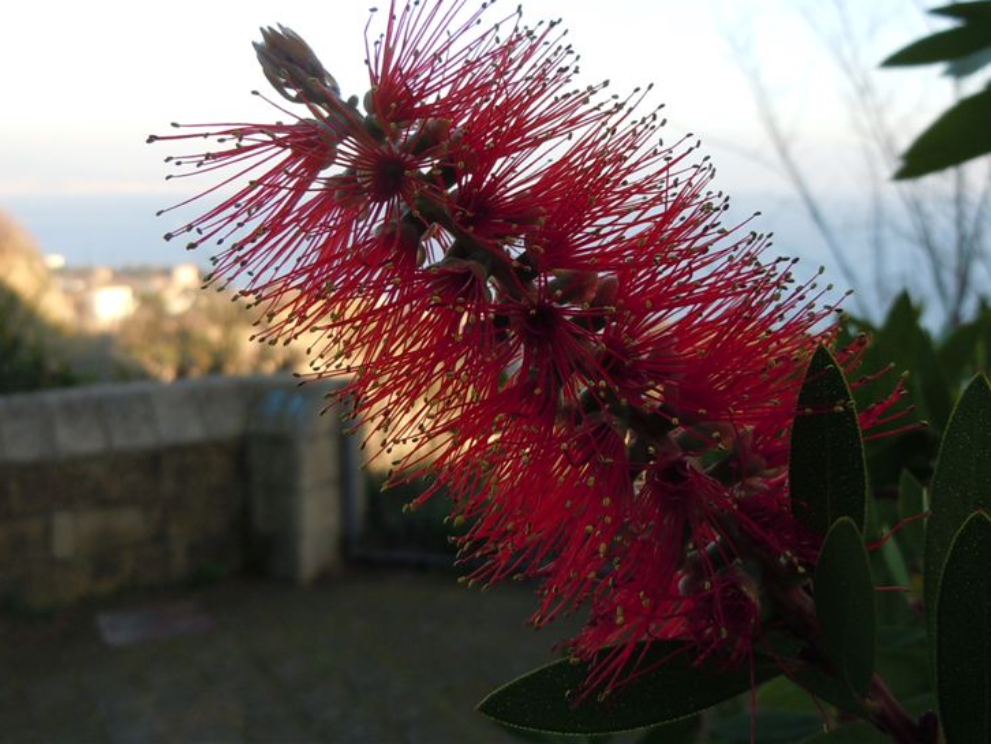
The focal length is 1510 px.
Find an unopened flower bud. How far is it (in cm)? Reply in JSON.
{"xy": [294, 66], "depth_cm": 24.1}
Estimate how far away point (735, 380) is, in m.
0.247
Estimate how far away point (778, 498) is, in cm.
24.1
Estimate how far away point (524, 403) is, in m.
0.244
